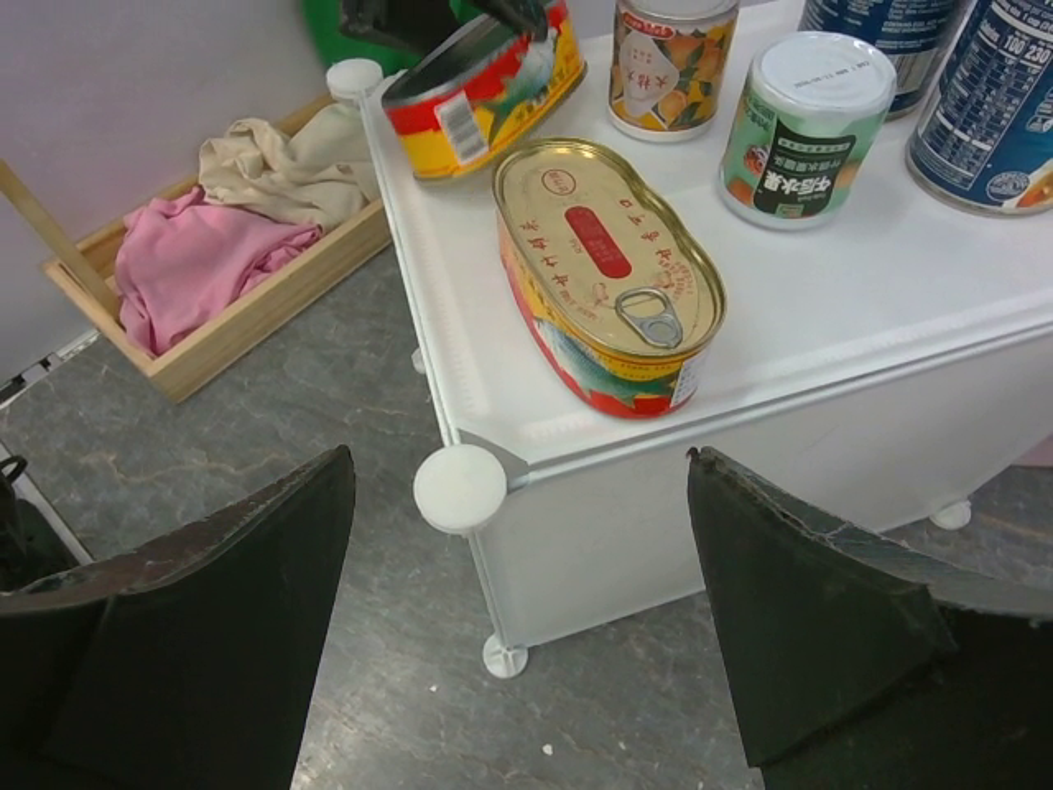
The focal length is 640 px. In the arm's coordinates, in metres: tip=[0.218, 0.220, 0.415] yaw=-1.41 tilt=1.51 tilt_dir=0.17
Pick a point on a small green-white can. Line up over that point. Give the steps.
Small green-white can: at (820, 89)
Where the gripper would land: (548, 733)
Error right in the image: about 0.132 m
Error up in the image: about 0.204 m
Image right, in the arm's axes = (cos(yaw), sin(yaw)) = (cos(-1.41), sin(-1.41)) = (0.160, -0.987)
Image up, in the arm's axes = (-sin(yaw), cos(yaw)) = (0.987, 0.160)
Move = error right * image right + error up * image up = 0.132 * (0.160, -0.987) + 0.204 * (0.987, 0.160) = (0.222, -0.098) m
Goal = tip + move = (0.218, 0.220) + (0.222, -0.098) = (0.440, 0.122) m
Length of the move = sqrt(0.222^2 + (-0.098)^2) = 0.243 m
Lined up before the move (within 0.02 m)? 0.243 >= 0.02, so no
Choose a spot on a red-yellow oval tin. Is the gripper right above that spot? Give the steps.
Red-yellow oval tin: at (484, 89)
Where the gripper would land: (548, 733)
Error right in the image: about -0.020 m
Error up in the image: about 0.227 m
Image right, in the arm's axes = (cos(yaw), sin(yaw)) = (cos(-1.41), sin(-1.41)) = (0.160, -0.987)
Image up, in the arm's axes = (-sin(yaw), cos(yaw)) = (0.987, 0.160)
Move = error right * image right + error up * image up = -0.020 * (0.160, -0.987) + 0.227 * (0.987, 0.160) = (0.221, 0.056) m
Goal = tip + move = (0.218, 0.220) + (0.221, 0.056) = (0.439, 0.276) m
Length of the move = sqrt(0.221^2 + 0.056^2) = 0.228 m
Lined up (within 0.02 m)? 0.228 >= 0.02, so no
